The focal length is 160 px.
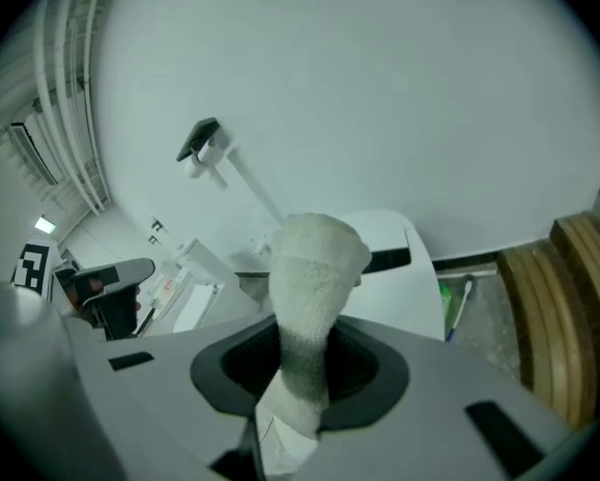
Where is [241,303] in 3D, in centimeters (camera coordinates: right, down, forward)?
(-40.7, 44.0, 102.2)

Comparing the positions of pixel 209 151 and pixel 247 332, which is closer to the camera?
pixel 247 332

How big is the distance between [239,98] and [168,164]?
2.400 feet

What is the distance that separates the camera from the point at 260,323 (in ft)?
0.275

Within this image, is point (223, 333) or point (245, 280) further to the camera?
point (245, 280)

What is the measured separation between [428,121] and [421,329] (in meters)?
0.500

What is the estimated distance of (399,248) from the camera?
31.0cm

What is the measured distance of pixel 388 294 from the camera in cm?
28.6

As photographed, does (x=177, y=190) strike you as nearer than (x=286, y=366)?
No

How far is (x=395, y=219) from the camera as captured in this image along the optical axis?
0.382 m

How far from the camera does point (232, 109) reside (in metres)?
0.449

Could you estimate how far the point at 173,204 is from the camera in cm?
109.6

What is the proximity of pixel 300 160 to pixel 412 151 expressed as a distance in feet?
1.206

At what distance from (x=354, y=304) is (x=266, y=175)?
568 mm

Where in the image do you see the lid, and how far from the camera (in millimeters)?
[408,277], 281 millimeters

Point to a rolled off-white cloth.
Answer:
(315, 277)

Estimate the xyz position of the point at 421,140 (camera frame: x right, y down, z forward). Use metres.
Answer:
(0.340, -0.281, 0.328)

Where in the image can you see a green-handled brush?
[447,298]

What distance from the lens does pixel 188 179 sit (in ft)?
2.683

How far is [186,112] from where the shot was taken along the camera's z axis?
0.493 metres
